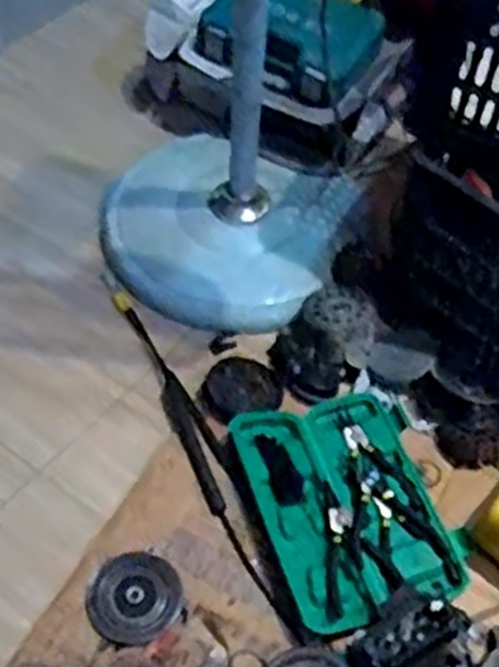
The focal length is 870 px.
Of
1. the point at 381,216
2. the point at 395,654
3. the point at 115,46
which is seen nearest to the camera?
the point at 395,654

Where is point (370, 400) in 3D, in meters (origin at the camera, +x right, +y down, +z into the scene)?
(0.158, 0.087, 1.127)

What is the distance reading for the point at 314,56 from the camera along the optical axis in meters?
1.373

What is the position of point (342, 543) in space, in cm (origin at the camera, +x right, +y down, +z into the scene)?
(10.8, 24.2, 98.0)

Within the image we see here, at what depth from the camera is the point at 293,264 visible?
1.273m

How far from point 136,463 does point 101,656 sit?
0.230 m

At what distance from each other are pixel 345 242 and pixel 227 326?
21.7 cm

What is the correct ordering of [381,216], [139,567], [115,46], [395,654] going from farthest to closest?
[115,46] > [381,216] > [139,567] > [395,654]

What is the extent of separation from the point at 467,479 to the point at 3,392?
60.4 cm

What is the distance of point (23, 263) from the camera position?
1.291m

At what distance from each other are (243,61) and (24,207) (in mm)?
442

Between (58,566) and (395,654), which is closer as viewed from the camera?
(395,654)

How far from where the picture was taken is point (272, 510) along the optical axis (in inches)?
39.35

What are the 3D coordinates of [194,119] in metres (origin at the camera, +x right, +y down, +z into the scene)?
(-0.090, -0.347, 1.473)

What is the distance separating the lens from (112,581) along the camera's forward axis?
0.953 metres

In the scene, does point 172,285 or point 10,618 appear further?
point 172,285

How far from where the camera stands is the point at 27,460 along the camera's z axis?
3.549 feet

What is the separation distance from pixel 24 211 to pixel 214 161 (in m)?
0.308

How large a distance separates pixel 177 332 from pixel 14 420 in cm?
24.9

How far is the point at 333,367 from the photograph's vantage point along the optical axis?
3.768 ft

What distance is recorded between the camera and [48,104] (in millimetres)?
1633

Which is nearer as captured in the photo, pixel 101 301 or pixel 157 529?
pixel 157 529

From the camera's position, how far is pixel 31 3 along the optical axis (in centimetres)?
159.2
